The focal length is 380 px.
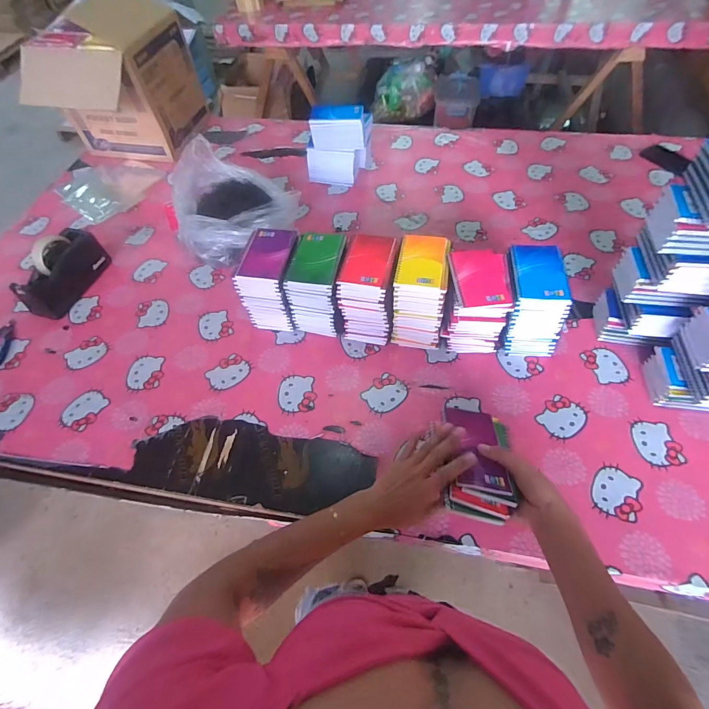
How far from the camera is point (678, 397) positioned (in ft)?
2.181

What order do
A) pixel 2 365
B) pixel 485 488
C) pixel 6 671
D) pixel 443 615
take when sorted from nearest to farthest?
pixel 443 615
pixel 485 488
pixel 2 365
pixel 6 671

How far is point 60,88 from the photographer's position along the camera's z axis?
3.629 feet

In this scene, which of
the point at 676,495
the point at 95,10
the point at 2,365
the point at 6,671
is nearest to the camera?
the point at 676,495

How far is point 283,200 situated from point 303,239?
229mm

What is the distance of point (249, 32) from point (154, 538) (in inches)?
97.97

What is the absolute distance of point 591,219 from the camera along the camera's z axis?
3.226 ft

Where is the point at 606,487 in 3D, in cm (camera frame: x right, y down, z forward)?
(41.7, 22.0, 62.7)

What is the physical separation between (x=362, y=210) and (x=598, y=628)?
0.968 meters

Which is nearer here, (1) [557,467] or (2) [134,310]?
(1) [557,467]

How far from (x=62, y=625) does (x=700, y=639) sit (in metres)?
2.186

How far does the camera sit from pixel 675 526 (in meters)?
0.595

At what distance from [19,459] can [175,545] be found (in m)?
0.968

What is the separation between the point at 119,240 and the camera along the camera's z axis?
3.405 ft

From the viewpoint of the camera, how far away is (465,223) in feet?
3.271

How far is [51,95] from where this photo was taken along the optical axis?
3.621 feet

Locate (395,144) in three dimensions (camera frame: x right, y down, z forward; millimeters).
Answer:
(130, -667, 1208)

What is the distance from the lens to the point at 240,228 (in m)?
0.873

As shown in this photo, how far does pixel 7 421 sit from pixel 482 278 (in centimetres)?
95.0

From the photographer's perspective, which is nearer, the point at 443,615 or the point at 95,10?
the point at 443,615

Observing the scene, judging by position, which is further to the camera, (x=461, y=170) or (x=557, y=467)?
(x=461, y=170)

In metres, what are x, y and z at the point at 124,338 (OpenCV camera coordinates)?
(-0.511, -0.035, 0.843)

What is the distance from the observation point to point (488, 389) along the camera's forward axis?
2.384ft
